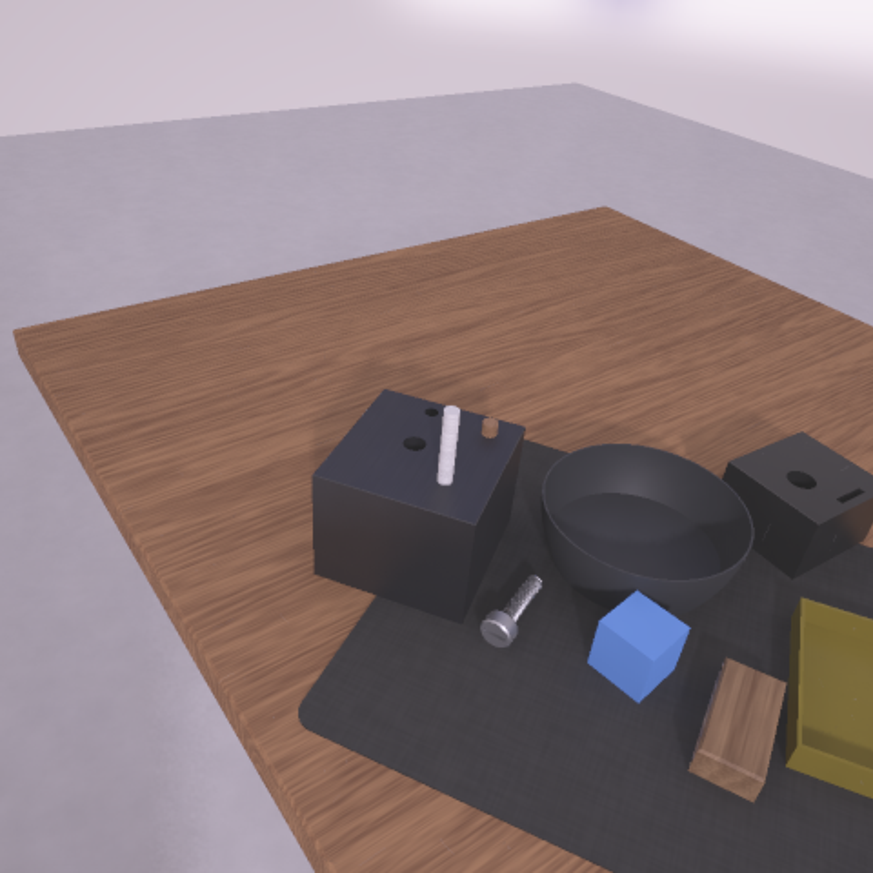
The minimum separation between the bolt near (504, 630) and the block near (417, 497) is 12 mm.
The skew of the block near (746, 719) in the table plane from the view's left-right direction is 61 deg.
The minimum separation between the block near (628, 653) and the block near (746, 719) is 22 mm.
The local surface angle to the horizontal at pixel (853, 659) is 0 deg.
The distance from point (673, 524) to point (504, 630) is 160 mm.
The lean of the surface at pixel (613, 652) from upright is 0 deg.
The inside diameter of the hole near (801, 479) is 18 mm.
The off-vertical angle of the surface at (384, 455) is 90 deg.
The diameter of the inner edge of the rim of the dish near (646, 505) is 124 mm.
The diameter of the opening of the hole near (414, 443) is 13 mm.
